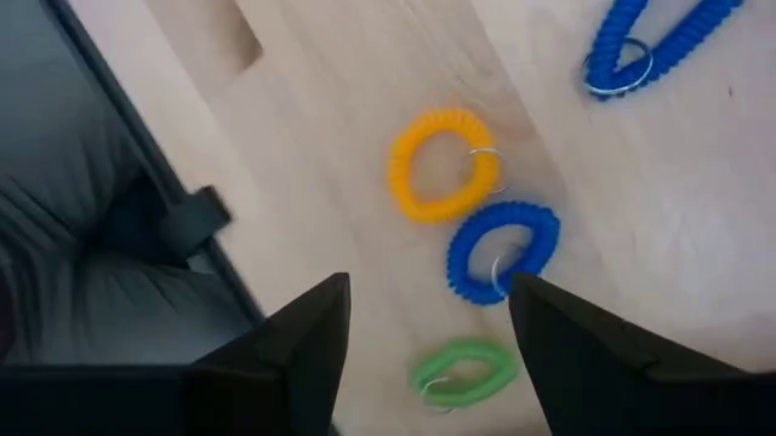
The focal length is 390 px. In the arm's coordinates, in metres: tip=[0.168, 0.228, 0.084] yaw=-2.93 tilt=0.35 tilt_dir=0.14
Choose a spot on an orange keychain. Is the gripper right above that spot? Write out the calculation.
Orange keychain: pixel (438, 164)
Where the gripper would land: (469, 211)
Gap right in the image ≈ -0.016 m
Gap up in the image ≈ 0.019 m
Image right, in the arm's axes = (cos(yaw), sin(yaw)) = (cos(-2.93), sin(-2.93)) = (-0.978, -0.210)
Image up, in the arm's axes = (-sin(yaw), cos(yaw)) = (0.210, -0.978)
Move = gap right × image right + gap up × image up = -0.016 × (-0.978, -0.210) + 0.019 × (0.210, -0.978) = (0.020, -0.015) m
Target = tip + move = (0.168, 0.228) + (0.020, -0.015) = (0.188, 0.213) m
Length of the move = √(0.020² + (-0.015)²) = 0.025 m
Lined up (within 0.02 m)? 0.025 ≥ 0.02, so no
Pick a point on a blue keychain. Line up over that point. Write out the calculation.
Blue keychain: pixel (502, 252)
Where the gripper would land: (469, 211)
Gap right in the image ≈ 0.015 m
Gap up in the image ≈ -0.020 m
Image right, in the arm's axes = (cos(yaw), sin(yaw)) = (cos(-2.93), sin(-2.93)) = (-0.978, -0.210)
Image up, in the arm's axes = (-sin(yaw), cos(yaw)) = (0.210, -0.978)
Move = gap right × image right + gap up × image up = 0.015 × (-0.978, -0.210) + (-0.020) × (0.210, -0.978) = (-0.019, 0.016) m
Target = tip + move = (0.168, 0.228) + (-0.019, 0.016) = (0.149, 0.244) m
Length of the move = √((-0.019)² + 0.016²) = 0.025 m
Already lined up (within 0.02 m)? 0.025 ≥ 0.02, so no
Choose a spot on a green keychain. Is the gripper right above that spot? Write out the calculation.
Green keychain: pixel (462, 371)
Where the gripper would land: (469, 211)
Gap right in the image ≈ 0.003 m
Gap up in the image ≈ -0.088 m
Image right, in the arm's axes = (cos(yaw), sin(yaw)) = (cos(-2.93), sin(-2.93)) = (-0.978, -0.210)
Image up, in the arm's axes = (-sin(yaw), cos(yaw)) = (0.210, -0.978)
Move = gap right × image right + gap up × image up = 0.003 × (-0.978, -0.210) + (-0.088) × (0.210, -0.978) = (-0.021, 0.085) m
Target = tip + move = (0.168, 0.228) + (-0.021, 0.085) = (0.147, 0.313) m
Length of the move = √((-0.021)² + 0.085²) = 0.088 m
Lined up (within 0.02 m)? 0.088 ≥ 0.02, so no
